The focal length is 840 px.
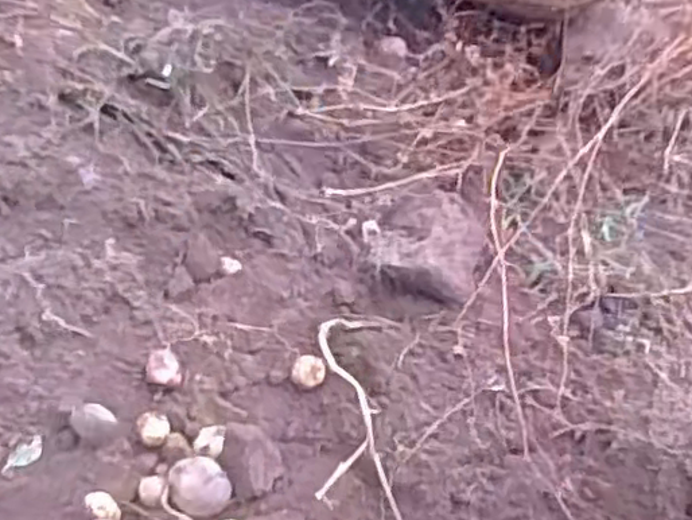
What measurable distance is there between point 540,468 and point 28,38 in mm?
701

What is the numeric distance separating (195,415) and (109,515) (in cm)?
14.0

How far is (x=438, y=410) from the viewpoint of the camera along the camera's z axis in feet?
2.762

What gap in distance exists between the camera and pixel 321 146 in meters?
1.103

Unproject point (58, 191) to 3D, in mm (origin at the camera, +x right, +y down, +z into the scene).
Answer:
(-315, -71, 926)

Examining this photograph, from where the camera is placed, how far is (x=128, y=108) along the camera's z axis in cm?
100.2

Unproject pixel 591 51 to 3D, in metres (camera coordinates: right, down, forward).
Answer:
(0.334, -0.278, 1.227)

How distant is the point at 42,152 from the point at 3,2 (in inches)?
7.41

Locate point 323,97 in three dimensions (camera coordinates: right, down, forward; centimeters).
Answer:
(-3.0, -19.9, 110.4)

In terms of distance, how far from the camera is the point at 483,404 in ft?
2.801

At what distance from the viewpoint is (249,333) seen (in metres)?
0.930

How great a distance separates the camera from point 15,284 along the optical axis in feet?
2.607

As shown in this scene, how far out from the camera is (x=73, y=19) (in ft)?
3.277

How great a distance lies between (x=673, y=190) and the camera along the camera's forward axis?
1.127 metres

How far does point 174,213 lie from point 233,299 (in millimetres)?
122

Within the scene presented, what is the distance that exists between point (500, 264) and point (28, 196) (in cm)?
52.6

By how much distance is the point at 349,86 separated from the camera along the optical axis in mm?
1136
